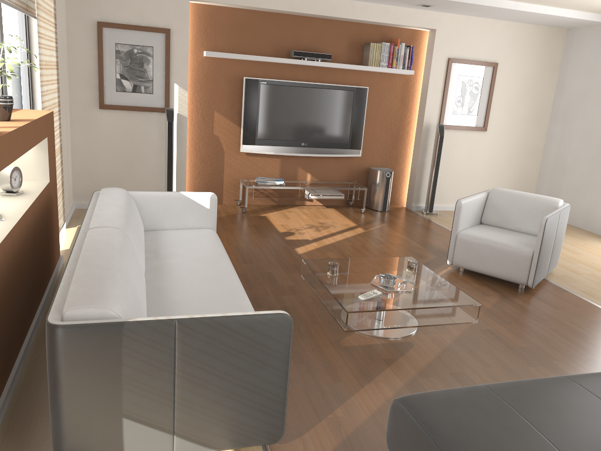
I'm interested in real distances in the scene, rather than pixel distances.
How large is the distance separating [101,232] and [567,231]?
5.82m

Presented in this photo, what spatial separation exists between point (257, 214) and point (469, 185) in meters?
3.06

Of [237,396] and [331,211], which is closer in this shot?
[237,396]

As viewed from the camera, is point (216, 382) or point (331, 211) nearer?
point (216, 382)

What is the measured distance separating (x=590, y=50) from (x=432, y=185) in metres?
2.61

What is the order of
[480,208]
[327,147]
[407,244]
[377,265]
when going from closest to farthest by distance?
[377,265]
[480,208]
[407,244]
[327,147]

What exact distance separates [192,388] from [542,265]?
11.1 feet

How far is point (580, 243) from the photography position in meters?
6.02

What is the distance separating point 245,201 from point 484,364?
145 inches

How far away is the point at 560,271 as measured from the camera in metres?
4.99

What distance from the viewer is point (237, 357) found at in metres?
2.05

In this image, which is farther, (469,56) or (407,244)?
(469,56)

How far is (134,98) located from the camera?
5.67 meters

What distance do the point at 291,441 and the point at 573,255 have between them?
4.39m

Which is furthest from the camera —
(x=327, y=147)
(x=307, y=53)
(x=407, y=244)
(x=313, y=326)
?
(x=327, y=147)

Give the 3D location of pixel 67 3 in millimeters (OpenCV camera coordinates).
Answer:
(-2350, -2237, 5255)

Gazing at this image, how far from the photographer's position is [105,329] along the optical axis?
1.87 m

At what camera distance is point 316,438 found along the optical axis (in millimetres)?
2352

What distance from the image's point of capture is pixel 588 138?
6.65 m

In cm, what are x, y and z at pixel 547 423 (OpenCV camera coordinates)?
(96, 76, 201)

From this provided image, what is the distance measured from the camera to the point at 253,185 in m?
6.16

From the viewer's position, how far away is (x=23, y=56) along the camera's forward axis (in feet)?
14.8

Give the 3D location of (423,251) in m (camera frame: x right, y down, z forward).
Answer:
(1.25, 0.26, 5.27)
